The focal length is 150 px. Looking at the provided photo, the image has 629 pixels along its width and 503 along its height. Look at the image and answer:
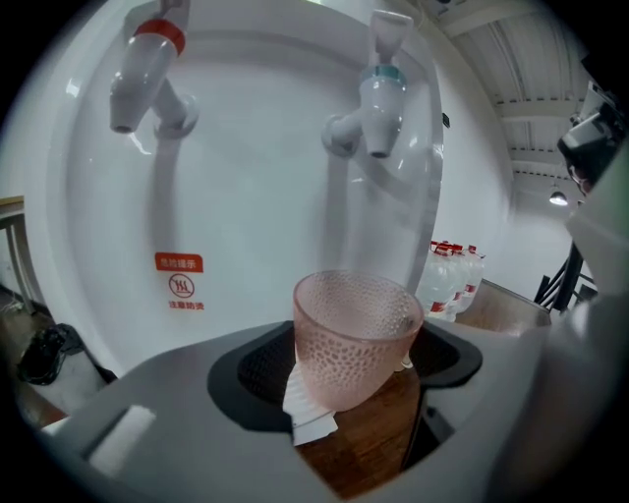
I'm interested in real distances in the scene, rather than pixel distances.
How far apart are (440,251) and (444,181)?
1.672 feet

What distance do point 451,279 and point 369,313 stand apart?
827 mm

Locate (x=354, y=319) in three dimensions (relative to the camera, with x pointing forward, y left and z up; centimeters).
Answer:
(11.1, -3.1, -5.6)

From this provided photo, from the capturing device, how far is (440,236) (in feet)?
2.655

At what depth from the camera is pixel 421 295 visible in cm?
64.3

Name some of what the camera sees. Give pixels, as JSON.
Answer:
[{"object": "white water dispenser", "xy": [255, 205]}, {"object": "blue-capped tap", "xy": [381, 97]}, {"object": "pink dimpled cup", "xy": [356, 332]}, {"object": "red-capped tap", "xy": [148, 68]}]

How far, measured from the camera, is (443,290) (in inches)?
24.12

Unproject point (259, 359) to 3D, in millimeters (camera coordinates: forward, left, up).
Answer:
(59, 27, -52)

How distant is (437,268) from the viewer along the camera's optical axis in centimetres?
62.5

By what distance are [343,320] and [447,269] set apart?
32.32 inches

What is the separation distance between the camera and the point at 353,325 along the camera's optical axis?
11.0 cm

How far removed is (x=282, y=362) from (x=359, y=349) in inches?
2.02

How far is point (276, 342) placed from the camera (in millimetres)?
73

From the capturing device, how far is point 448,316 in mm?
611

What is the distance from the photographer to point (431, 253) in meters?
0.638
